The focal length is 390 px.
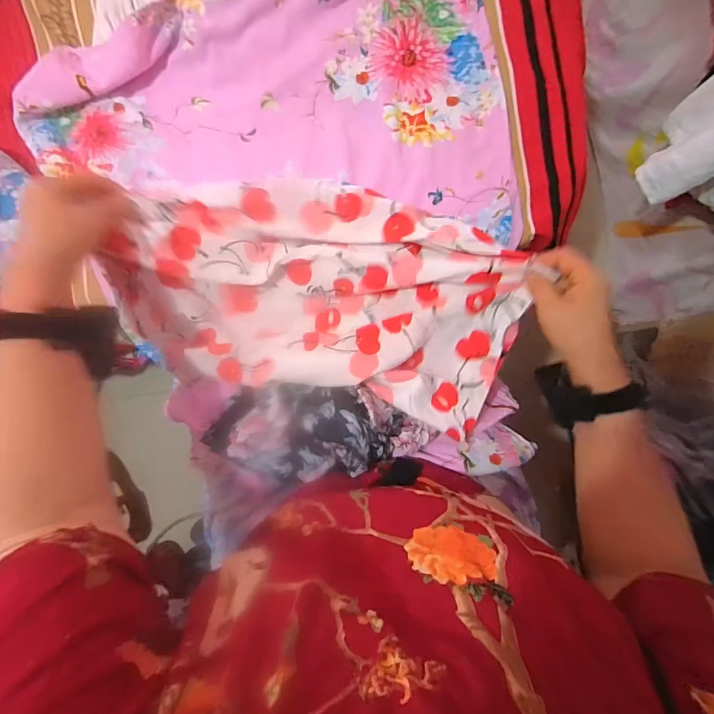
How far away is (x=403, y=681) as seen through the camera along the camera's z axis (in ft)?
0.707

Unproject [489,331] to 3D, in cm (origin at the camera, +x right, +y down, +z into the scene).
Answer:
(14.8, -2.9, 43.3)

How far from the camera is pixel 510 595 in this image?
0.857ft

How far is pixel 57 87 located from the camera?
1.594 ft

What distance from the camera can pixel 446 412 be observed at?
0.428 meters

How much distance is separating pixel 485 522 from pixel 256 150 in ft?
1.611

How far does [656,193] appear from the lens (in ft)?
1.684

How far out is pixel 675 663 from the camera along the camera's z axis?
0.724 feet

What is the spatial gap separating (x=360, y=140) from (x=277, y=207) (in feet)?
0.465

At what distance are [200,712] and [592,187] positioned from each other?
3.628ft

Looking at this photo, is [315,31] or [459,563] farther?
[315,31]

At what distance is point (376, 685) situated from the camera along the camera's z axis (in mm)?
217

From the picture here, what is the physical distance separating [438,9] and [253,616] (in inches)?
25.44

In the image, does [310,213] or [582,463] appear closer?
[582,463]

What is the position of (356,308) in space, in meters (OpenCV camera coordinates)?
(0.000, -0.056, 0.450)

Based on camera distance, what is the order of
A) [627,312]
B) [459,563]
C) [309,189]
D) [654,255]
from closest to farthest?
[459,563] < [309,189] < [654,255] < [627,312]

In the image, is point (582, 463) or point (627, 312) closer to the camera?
point (582, 463)

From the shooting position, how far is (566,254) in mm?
378

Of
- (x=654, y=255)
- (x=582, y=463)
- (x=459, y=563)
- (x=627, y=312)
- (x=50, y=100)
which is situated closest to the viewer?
(x=459, y=563)

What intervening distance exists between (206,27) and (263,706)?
0.643m

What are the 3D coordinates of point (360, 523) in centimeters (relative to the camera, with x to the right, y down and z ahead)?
(0.3, 15.2, 35.6)

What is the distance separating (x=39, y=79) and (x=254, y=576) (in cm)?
62.8

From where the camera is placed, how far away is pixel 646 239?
79.8 centimetres
